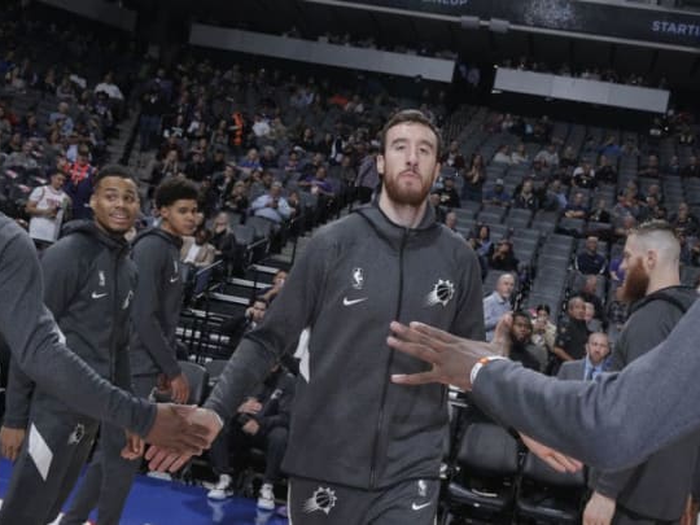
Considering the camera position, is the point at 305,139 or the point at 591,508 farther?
the point at 305,139

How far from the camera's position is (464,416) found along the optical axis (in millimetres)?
6660

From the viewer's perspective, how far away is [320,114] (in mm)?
19848

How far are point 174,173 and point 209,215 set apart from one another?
1730 millimetres

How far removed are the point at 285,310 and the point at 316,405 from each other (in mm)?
346

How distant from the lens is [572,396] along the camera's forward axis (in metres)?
1.25

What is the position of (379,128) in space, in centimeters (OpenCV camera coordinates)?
(65, -296, 1849)

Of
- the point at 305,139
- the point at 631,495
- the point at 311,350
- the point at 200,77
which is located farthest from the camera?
the point at 200,77

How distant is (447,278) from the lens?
2.99 meters

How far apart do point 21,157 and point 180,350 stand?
6.72 metres

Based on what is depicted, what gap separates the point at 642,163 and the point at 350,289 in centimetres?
1596

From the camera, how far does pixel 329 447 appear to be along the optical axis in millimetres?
2836

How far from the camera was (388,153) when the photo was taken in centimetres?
306

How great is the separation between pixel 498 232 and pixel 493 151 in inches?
231

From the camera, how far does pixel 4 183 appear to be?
12.1m

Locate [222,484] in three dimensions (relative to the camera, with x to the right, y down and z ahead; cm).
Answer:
(-98, 170, 646)

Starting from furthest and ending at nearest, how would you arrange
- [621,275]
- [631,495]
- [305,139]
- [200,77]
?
[200,77]
[305,139]
[621,275]
[631,495]

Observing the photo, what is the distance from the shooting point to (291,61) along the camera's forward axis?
76.3 feet

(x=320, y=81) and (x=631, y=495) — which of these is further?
(x=320, y=81)

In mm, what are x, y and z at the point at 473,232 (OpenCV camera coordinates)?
(1831, -441, 12304)

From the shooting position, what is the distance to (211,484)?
688cm

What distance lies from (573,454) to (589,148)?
18.1 metres

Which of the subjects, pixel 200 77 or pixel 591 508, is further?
pixel 200 77
